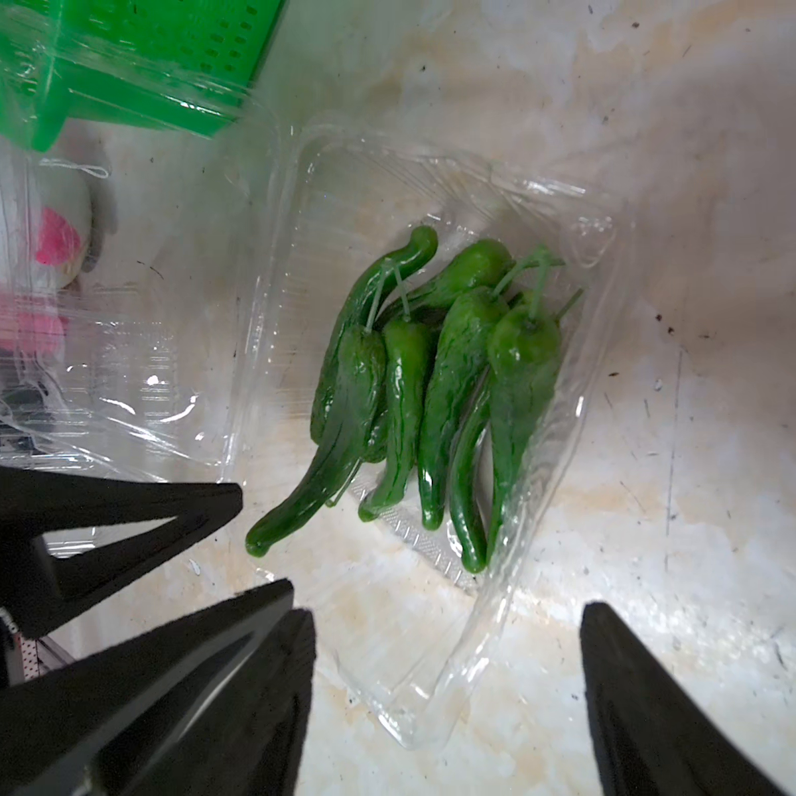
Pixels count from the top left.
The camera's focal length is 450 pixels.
Q1. remaining gripper advance to the green basket located at (125, 62)? [centimetres] Format: JSON
A1. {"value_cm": 18.2}

Q2. you're the gripper. is the container located at (408, 617) less than 30 cm from your fingertips? Format: JSON
A2. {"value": true}

Q3. What is the vertical displacement of the green basket located at (125, 62) from the gripper axis in the gripper's own frame? [centimetres] Format: JSON Count down as positive.
A3. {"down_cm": -12.3}

Q4. Which way is the green basket located at (125, 62) from the fingertips, left or right, and how far? [centimetres] Format: JSON Count right as positive.
A4. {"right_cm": -14.6}

